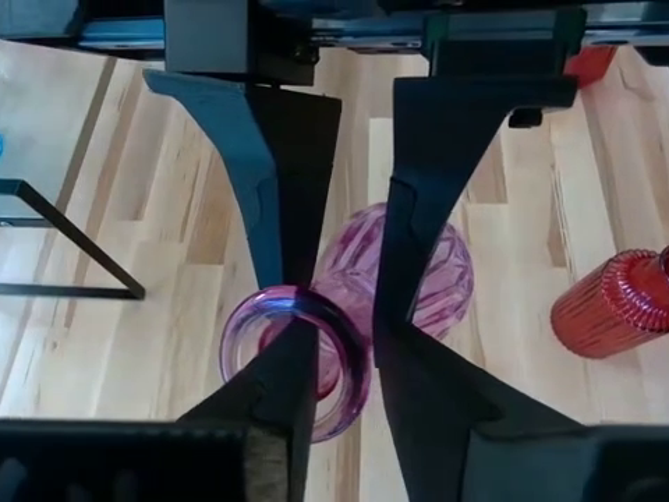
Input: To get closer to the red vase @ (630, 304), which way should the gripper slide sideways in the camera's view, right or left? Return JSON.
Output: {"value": "right"}
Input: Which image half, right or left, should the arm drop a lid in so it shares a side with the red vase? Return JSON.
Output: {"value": "right"}
